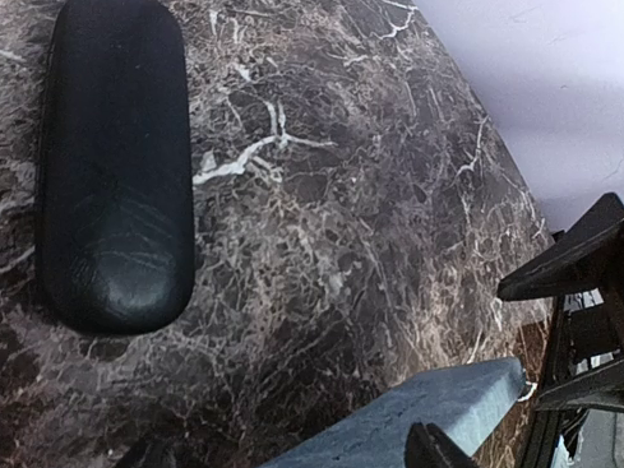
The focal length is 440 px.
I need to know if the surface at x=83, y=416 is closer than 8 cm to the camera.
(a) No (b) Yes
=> (a)
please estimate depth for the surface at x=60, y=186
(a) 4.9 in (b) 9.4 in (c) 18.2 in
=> (a)
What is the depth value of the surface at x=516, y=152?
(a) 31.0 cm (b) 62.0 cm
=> (b)
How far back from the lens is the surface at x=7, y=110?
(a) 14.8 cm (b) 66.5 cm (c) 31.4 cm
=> (a)
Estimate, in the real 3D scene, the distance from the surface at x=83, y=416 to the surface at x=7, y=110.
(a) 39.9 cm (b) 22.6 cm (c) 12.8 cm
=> (c)
